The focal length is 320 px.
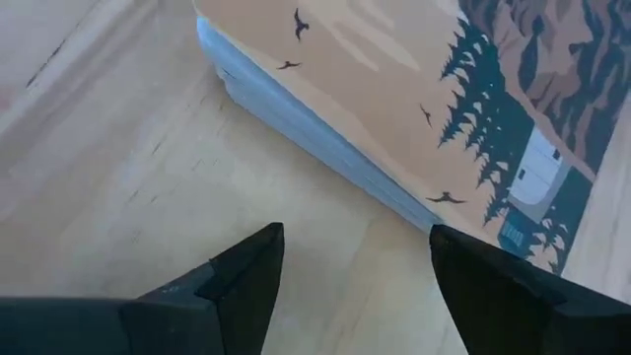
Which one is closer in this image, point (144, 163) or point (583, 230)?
point (144, 163)

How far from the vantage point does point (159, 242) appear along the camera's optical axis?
0.110 m

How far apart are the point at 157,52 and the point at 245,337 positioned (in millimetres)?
111

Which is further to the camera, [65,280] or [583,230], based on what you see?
[583,230]

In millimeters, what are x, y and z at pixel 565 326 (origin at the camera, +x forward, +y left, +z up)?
(48, -37, -22)

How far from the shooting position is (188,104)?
12.3 cm

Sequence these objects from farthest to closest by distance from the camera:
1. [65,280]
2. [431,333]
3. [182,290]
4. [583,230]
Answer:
[583,230] → [431,333] → [65,280] → [182,290]

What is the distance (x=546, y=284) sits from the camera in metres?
0.061

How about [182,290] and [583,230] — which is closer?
[182,290]

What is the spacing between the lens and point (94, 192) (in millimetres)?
109

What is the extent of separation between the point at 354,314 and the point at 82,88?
0.130 m

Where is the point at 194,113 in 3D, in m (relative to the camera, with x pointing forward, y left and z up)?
(0.123, 0.048, 0.026)

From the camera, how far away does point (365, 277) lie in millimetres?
122

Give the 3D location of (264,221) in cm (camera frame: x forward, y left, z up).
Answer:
(11.9, 2.0, -1.5)

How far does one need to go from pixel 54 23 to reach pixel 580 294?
0.178 meters

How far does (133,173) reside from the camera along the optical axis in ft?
0.370

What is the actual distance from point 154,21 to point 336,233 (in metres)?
0.112

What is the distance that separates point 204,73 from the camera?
12.8 centimetres

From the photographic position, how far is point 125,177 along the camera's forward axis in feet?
0.367

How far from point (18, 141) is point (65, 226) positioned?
0.111 feet

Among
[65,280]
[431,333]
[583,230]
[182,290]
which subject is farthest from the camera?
[583,230]

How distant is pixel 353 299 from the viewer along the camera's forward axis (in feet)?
0.392
